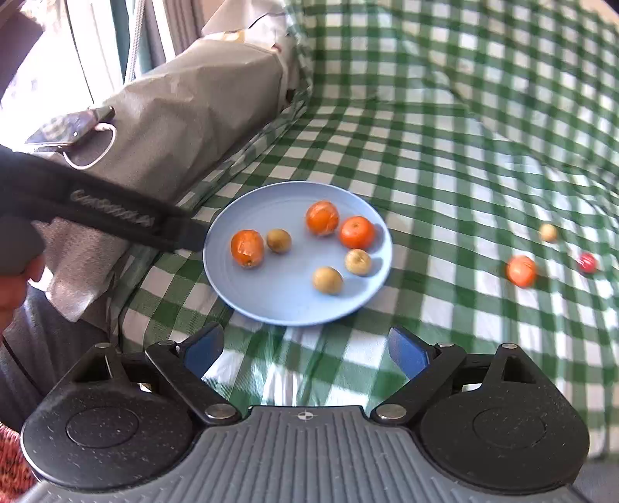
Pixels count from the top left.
### Check whether pixel (113, 137) lies at a greater depth than the little pale fruit located at (547, 232). (Y/N)
N.

### Distance from the little pale fruit located at (547, 232) to the small brown fruit located at (279, 240)? Measure in centimeters. Round it. Reply in plain English.
Somewhere around 37 cm.

### So how far is the loose orange fruit located at (521, 271) from the blue plate located at (247, 297)? Measure in centimeters. Round it. Reply in plain English.
Around 30 cm, point to point.

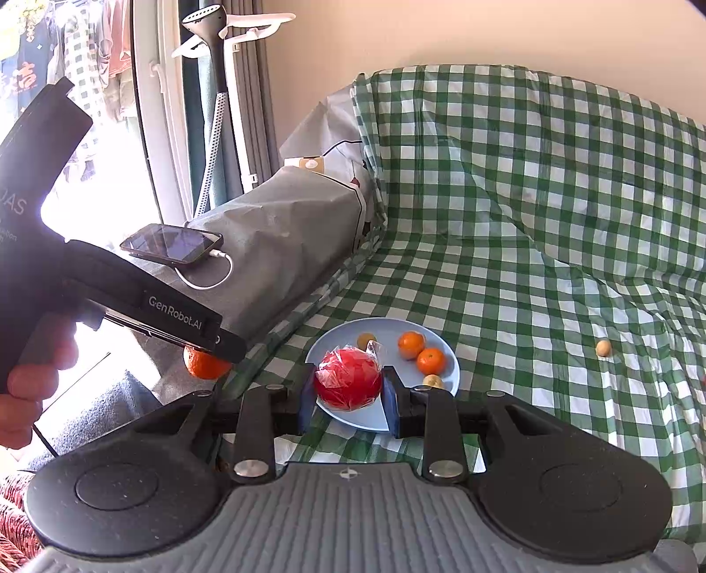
### Check whether pixel (544, 136) lies at a greater depth than the plate located at (366, 417). (Y/N)
Y.

### Distance from pixel (309, 155) to pixel (245, 376)? Measure in centimeters. Round it. Reply in plain English.
Somewhere around 61 cm.

### So how far is the plate located at (366, 417) from pixel (174, 439)? Measure in centimeters. Round it. Reply in plain English.
Around 32 cm, point to point.

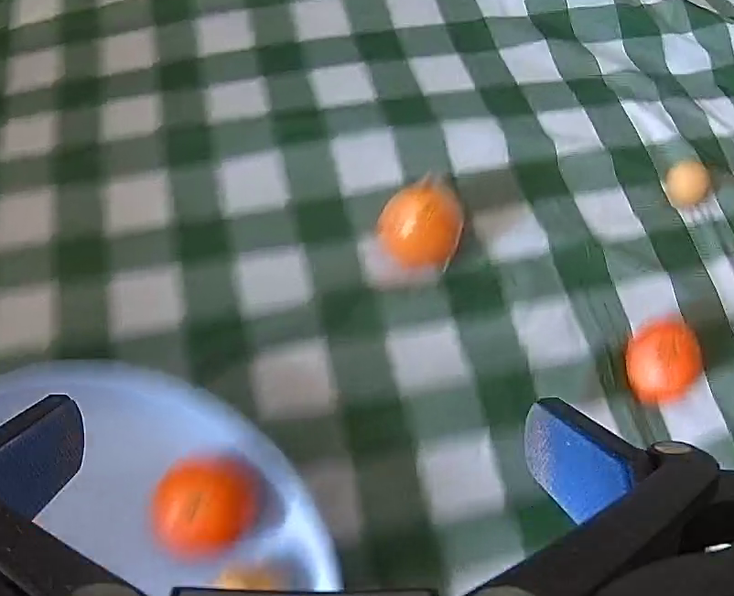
### Check whether pixel (232, 499) lies at a greater depth than pixel (127, 262). (Y/N)
N.

### Distance from the light blue plate located at (119, 434) to the orange located at (203, 503)? Measure in centimeters. Round it. Reply in plain English.
Somewhere around 5 cm.

### So how far is pixel (16, 287) from pixel (328, 94)? Measure in centimeters. Round it. Reply in plain English.
Around 20 cm, point to point.

